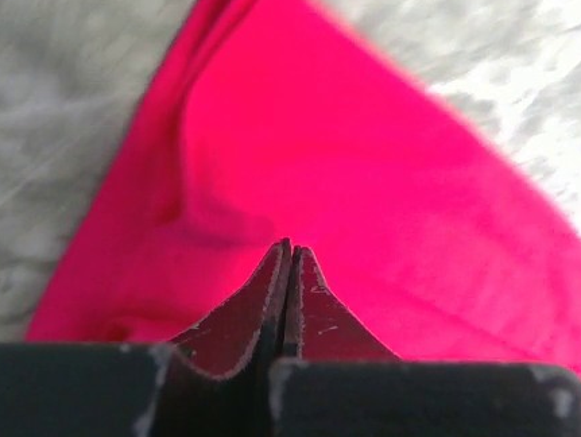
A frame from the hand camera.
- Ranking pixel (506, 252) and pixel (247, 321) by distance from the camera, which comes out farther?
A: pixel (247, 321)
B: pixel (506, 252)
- B
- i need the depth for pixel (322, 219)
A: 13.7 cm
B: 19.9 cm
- B
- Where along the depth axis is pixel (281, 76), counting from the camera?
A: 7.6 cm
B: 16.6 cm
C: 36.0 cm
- B
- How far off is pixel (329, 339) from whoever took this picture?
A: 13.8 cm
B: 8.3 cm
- B
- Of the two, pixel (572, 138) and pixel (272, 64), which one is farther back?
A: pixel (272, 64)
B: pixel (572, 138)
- B
